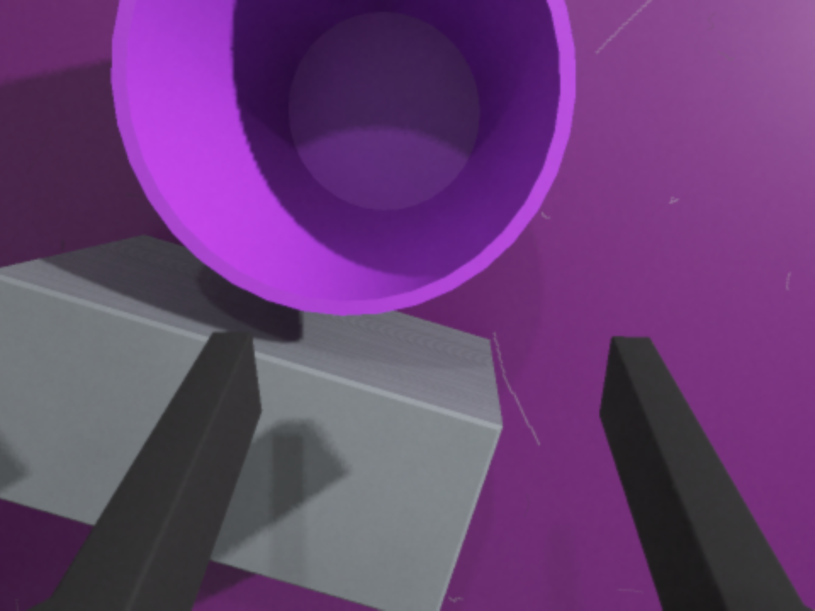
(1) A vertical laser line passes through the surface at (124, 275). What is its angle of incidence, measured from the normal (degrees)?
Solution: 90
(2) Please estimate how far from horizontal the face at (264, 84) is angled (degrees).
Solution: 80
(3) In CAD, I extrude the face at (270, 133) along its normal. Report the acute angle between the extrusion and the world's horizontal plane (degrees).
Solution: 10
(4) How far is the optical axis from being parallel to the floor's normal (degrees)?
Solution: 12
